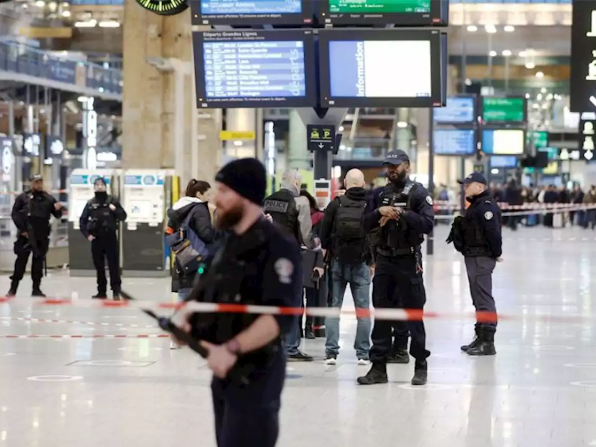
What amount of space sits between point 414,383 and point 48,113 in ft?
136

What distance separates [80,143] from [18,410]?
158ft

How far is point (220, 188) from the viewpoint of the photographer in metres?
4.98

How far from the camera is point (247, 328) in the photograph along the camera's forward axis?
4.80 meters

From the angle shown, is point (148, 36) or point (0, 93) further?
point (0, 93)

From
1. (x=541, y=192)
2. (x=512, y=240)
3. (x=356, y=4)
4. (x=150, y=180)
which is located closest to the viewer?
(x=356, y=4)

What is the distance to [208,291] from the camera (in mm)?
4970

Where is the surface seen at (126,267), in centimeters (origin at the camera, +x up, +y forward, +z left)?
(-76, 2208, 294)

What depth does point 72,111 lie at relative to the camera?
5314 centimetres

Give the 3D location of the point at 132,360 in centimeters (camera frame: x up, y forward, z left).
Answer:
(-121, 1143, 146)

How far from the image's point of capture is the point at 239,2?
16160mm

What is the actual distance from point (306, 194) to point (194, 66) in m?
5.64

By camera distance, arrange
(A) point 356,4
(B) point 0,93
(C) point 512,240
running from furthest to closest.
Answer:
1. (B) point 0,93
2. (C) point 512,240
3. (A) point 356,4

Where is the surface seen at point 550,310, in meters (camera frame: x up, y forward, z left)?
(-1.09, 16.03, -3.14)

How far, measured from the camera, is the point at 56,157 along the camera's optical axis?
4982 centimetres

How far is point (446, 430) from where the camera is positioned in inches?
317

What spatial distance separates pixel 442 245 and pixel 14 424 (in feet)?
88.0

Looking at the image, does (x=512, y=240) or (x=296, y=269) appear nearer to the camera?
(x=296, y=269)

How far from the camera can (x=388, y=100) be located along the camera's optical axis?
16526mm

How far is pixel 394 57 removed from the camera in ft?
53.5

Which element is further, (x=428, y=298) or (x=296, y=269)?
(x=428, y=298)

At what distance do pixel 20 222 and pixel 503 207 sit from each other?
3267cm

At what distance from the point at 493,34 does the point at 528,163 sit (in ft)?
27.6
